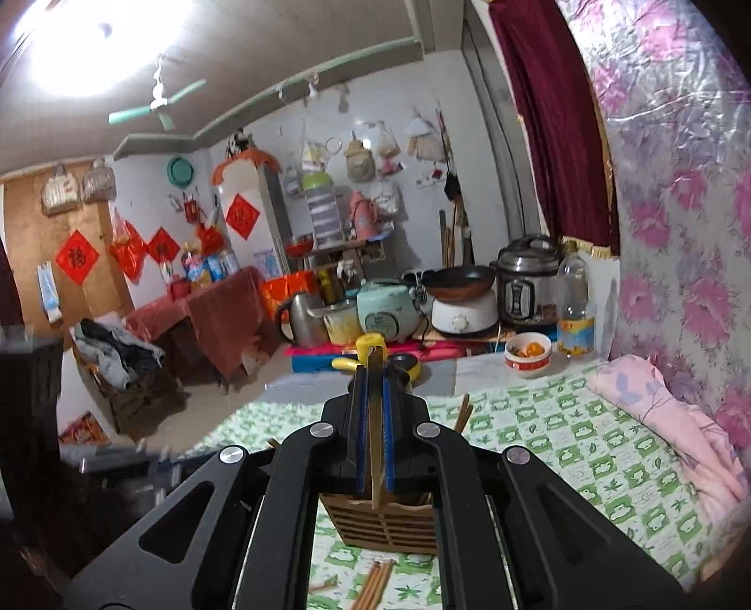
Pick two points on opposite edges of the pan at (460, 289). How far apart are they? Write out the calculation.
Real size ≈ 22.2 cm
Opposite edges: (424, 289), (494, 279)
Size in the image = sqrt((494 - 424)^2 + (289 - 279)^2) = 71 px
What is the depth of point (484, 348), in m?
0.893
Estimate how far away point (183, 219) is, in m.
2.442
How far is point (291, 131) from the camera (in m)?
2.334
